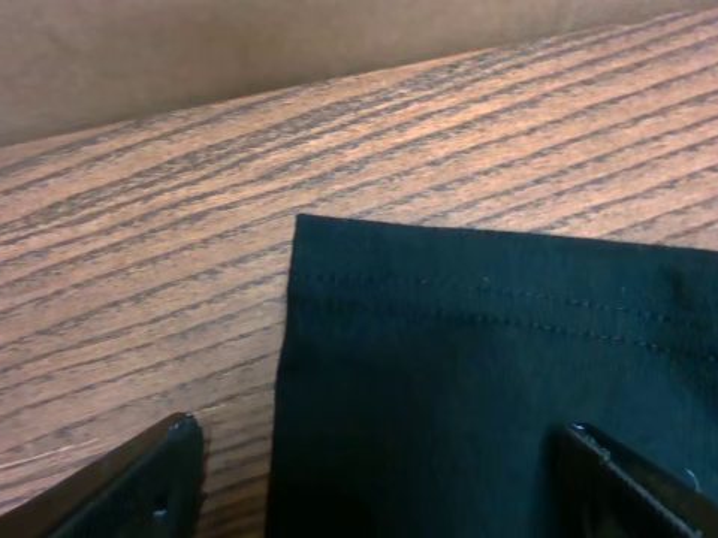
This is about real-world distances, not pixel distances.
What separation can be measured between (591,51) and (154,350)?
0.15 meters

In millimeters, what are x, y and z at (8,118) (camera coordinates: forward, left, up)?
(129, 90, 39)

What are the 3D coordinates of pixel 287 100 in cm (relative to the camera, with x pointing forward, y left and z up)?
(13.8, 2.0, 4.7)

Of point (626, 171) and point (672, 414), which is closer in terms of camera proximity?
point (672, 414)

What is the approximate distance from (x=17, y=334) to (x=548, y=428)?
0.12 metres

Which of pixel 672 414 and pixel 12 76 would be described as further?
pixel 12 76

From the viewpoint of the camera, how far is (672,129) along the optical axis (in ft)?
0.43

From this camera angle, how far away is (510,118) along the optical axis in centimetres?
13.3

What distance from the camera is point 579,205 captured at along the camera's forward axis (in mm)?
122

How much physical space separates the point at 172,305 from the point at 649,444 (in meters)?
0.11

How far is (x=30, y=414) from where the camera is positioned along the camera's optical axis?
0.346 feet

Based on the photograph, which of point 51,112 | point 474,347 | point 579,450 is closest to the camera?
point 579,450

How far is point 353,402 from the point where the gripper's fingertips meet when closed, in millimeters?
12

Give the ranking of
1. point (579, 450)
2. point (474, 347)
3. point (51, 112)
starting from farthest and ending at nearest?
1. point (51, 112)
2. point (474, 347)
3. point (579, 450)

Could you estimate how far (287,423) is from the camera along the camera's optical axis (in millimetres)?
103

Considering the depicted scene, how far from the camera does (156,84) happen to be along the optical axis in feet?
0.43

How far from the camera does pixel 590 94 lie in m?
0.14

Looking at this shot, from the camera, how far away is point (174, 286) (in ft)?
0.38

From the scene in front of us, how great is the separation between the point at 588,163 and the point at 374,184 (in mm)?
58

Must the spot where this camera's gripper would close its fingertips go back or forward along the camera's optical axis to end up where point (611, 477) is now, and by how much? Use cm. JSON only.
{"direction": "back", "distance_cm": 2.1}

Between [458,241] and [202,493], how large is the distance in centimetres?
7.8

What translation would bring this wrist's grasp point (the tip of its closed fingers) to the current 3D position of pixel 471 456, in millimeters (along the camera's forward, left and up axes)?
(3, -19, -4)

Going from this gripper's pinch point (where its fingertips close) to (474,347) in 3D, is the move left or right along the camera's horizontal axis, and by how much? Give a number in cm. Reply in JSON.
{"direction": "right", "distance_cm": 2.2}

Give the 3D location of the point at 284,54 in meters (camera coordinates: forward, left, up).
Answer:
(0.133, 0.020, 0.058)

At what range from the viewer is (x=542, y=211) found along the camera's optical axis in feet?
0.40

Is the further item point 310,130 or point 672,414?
point 310,130
